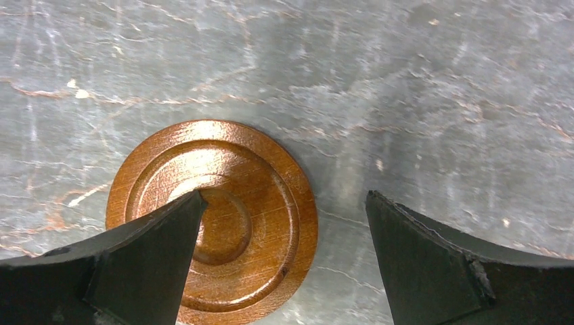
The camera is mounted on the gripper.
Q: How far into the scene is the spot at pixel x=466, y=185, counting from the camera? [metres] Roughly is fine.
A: ~0.15 m
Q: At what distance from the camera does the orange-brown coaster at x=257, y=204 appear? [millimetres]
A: ~154 mm
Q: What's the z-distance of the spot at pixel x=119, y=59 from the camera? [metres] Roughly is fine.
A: ~0.15 m
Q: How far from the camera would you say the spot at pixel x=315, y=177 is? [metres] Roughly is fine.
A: ~0.15 m
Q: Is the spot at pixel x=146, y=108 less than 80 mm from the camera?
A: no
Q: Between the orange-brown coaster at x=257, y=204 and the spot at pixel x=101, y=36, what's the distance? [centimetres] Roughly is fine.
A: ~12 cm
